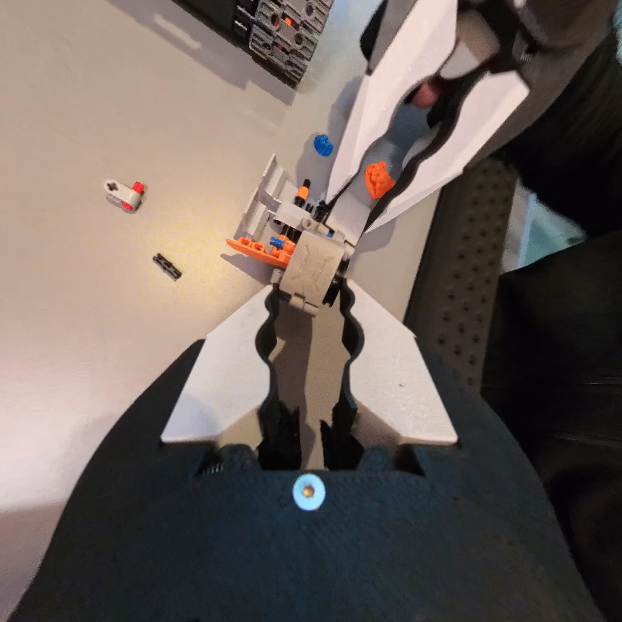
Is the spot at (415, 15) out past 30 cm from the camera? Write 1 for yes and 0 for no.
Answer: 0
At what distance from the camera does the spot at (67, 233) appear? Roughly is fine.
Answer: 13 cm
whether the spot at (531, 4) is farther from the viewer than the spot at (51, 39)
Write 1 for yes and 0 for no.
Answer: 0
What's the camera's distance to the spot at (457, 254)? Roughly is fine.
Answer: 24 cm
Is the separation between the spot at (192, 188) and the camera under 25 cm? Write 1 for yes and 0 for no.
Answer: 1
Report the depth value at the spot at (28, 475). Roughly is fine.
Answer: 11 cm
